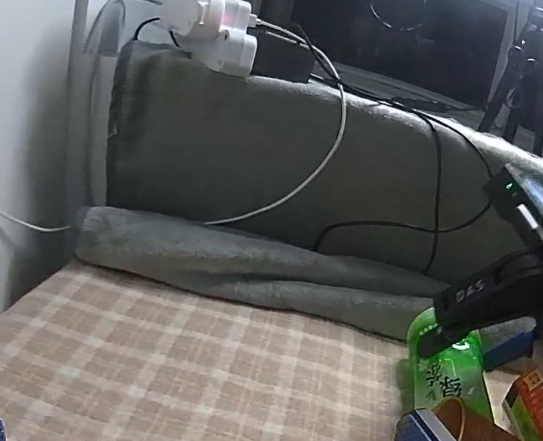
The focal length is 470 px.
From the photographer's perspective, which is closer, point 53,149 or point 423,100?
point 53,149

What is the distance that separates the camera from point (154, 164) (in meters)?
0.44

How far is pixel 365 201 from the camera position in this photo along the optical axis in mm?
425

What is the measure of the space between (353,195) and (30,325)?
0.977 feet

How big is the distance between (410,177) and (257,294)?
0.17 m

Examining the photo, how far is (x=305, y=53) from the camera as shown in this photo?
41.4cm

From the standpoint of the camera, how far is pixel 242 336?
36.6 cm

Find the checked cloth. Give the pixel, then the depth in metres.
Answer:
(174, 419), 0.268 metres

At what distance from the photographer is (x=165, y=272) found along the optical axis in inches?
15.78

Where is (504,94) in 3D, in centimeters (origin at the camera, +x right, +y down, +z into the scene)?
(26.8, -14.8, 47.0)

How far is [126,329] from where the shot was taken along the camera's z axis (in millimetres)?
337

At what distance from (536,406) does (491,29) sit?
1058 mm

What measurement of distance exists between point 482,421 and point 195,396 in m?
0.19

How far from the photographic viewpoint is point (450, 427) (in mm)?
242

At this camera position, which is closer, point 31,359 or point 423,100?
point 31,359

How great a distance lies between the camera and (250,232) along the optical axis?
45.0 centimetres

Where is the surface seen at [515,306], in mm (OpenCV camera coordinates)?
(141, 44, 237)

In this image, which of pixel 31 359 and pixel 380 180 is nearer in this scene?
pixel 31 359
